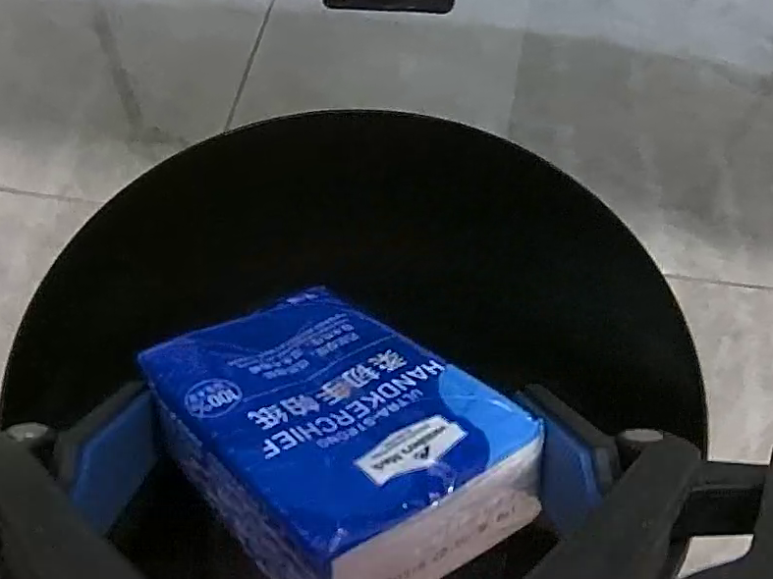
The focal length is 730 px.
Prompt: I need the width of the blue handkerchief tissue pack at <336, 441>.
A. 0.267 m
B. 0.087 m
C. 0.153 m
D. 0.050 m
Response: D.

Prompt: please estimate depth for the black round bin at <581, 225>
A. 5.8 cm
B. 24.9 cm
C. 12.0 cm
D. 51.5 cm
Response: B.

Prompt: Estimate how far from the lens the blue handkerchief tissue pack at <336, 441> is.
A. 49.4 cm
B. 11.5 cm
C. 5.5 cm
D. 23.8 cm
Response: B.

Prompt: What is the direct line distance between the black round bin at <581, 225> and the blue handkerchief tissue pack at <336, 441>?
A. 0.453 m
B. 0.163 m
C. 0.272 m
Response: B.

